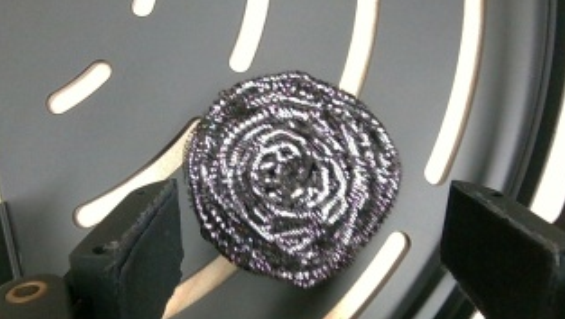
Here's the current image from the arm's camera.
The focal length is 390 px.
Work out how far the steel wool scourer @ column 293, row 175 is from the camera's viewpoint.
about 99 mm
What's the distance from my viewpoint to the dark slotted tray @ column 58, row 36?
about 142 mm
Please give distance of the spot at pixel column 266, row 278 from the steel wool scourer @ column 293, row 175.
about 53 mm
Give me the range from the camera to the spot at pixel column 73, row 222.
about 134 mm
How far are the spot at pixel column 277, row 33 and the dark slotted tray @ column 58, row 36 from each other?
about 79 mm
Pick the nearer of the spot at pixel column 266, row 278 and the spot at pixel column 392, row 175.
the spot at pixel column 392, row 175
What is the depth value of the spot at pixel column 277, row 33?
about 147 mm
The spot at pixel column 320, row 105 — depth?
about 104 mm
